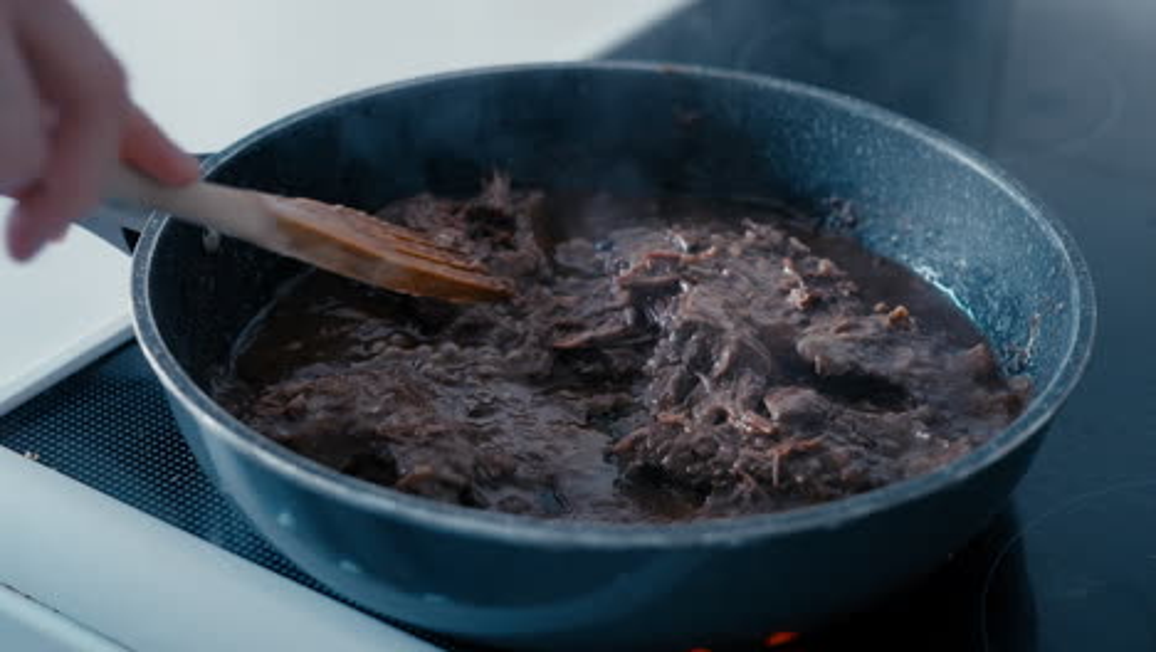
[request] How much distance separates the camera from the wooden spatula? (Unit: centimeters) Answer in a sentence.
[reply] The picture puts the wooden spatula at a depth of 55.2cm.
